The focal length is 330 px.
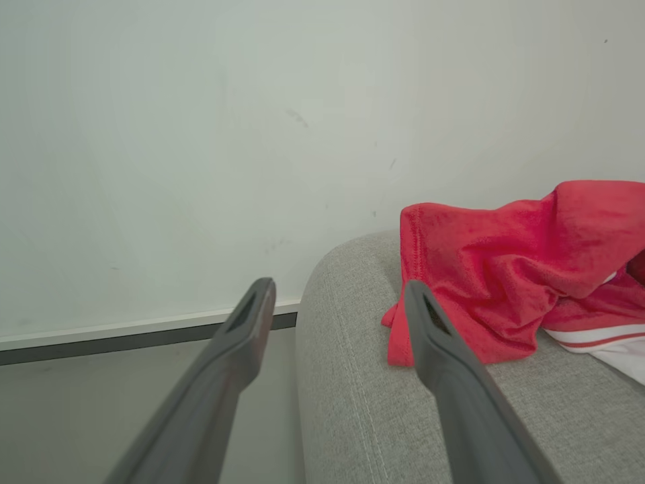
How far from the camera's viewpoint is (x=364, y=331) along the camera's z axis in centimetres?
25.1

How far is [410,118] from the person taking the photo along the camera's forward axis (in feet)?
1.810

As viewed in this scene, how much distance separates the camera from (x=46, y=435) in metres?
0.521

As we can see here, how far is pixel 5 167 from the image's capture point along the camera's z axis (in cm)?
50.4

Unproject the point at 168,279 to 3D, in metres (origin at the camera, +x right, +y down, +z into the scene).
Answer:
(-0.289, 0.071, 0.630)

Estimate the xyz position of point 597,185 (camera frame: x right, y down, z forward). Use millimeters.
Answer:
(174, -37, 196)

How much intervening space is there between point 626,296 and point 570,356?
4.8 cm

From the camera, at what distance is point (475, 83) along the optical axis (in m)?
0.537

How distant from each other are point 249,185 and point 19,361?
1.945ft

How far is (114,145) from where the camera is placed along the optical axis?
513mm

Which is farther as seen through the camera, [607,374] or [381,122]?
[381,122]

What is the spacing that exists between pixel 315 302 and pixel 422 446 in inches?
7.10

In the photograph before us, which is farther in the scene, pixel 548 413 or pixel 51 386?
pixel 51 386

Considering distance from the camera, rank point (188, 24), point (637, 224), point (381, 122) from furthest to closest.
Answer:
point (381, 122) → point (188, 24) → point (637, 224)

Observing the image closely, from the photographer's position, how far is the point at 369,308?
267 mm

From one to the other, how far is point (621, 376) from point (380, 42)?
502 mm

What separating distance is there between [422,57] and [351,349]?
47.0cm

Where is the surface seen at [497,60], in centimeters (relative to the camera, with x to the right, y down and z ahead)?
(27.9, -29.1, 52.2)

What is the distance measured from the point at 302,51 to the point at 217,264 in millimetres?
383

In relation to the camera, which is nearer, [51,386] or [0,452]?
[0,452]

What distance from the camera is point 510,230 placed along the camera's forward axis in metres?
0.203

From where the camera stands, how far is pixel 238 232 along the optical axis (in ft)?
1.986

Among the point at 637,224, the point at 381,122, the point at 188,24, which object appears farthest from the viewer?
the point at 381,122
